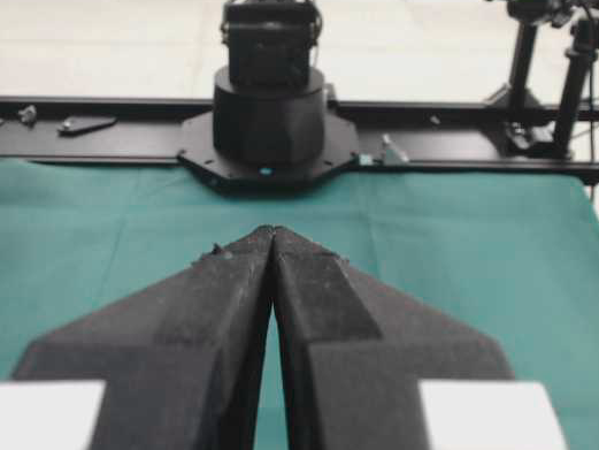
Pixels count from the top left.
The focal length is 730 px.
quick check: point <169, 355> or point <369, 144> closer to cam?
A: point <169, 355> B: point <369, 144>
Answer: A: point <169, 355>
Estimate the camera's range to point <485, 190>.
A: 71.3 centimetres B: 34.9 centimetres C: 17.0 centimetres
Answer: A: 71.3 centimetres
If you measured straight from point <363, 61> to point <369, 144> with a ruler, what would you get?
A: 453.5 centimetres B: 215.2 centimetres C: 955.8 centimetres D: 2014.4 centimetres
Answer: B: 215.2 centimetres
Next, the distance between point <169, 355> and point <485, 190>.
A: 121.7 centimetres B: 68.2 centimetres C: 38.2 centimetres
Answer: B: 68.2 centimetres
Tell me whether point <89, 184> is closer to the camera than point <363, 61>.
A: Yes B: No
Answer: A: Yes
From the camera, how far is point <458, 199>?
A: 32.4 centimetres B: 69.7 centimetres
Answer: B: 69.7 centimetres
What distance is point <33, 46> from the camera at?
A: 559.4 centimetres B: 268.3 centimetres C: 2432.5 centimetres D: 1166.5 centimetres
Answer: B: 268.3 centimetres
